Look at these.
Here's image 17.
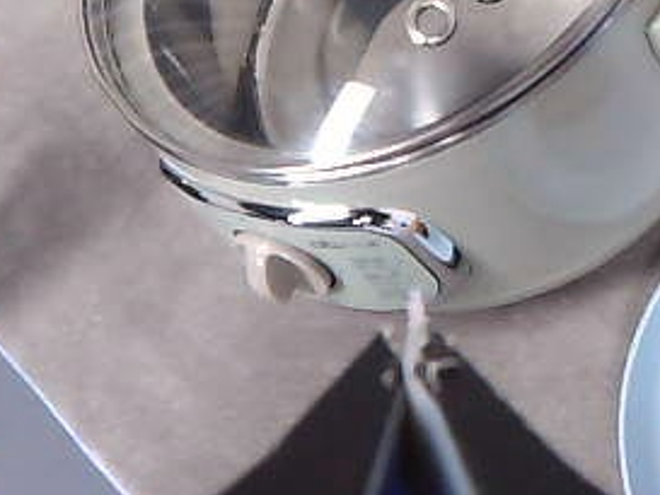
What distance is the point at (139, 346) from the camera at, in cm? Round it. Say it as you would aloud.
Fifty-two centimetres.
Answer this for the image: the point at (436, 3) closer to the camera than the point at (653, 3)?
Nope.
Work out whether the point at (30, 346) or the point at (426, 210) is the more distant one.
The point at (30, 346).
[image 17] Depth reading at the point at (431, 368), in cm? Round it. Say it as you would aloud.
Twelve centimetres.
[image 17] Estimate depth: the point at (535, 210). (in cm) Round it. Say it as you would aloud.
Thirty-six centimetres.
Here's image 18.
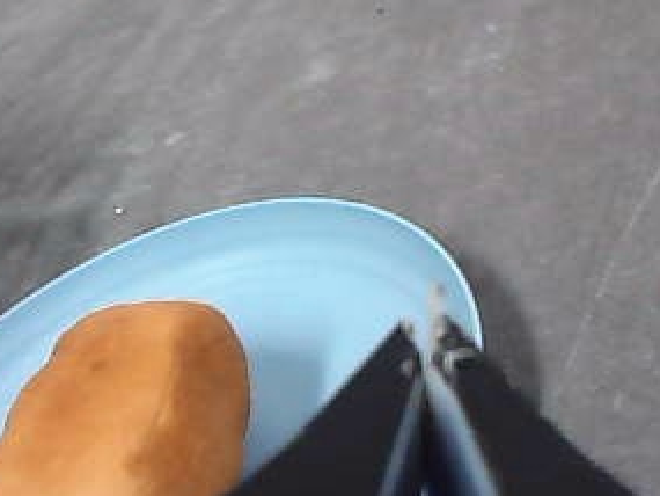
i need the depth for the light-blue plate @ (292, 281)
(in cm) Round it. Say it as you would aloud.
Thirty-six centimetres.
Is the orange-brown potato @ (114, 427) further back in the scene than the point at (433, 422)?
Yep.
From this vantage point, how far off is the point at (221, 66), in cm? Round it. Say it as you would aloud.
Fifty-four centimetres.
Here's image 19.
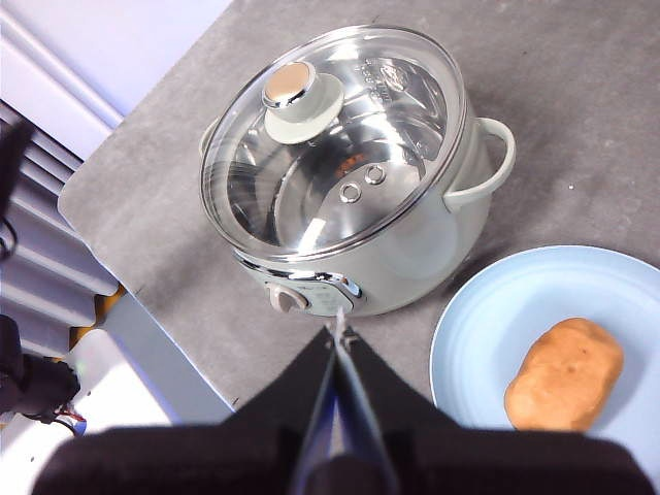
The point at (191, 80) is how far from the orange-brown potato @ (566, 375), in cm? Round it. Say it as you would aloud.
Seventy-one centimetres.
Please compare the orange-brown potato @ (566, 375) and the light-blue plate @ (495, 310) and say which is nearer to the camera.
The orange-brown potato.
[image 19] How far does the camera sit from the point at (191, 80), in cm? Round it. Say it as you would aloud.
Seventy-seven centimetres.
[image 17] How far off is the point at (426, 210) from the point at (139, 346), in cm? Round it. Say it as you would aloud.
Twenty-one centimetres.
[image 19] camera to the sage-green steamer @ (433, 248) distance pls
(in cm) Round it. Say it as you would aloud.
Thirty-six centimetres.
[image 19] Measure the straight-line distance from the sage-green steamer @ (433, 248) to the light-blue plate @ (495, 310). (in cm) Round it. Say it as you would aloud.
Eight centimetres.
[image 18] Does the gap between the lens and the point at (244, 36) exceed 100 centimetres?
Nope.
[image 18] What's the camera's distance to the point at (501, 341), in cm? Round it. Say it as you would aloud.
Thirty-one centimetres.
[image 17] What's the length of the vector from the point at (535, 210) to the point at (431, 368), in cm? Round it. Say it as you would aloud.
Twenty-five centimetres.
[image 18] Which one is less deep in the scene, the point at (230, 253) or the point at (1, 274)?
The point at (230, 253).
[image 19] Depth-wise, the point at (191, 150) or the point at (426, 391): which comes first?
The point at (426, 391).
